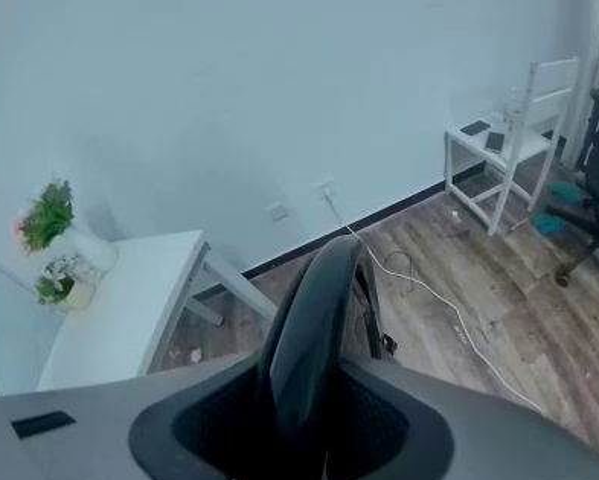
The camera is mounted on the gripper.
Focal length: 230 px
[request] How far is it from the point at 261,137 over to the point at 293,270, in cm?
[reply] 77.5
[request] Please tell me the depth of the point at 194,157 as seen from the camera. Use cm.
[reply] 84.2
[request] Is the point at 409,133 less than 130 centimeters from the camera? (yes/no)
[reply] yes
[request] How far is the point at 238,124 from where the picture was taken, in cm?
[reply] 79.8
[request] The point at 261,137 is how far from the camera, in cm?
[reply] 86.0
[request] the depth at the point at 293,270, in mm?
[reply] 1354
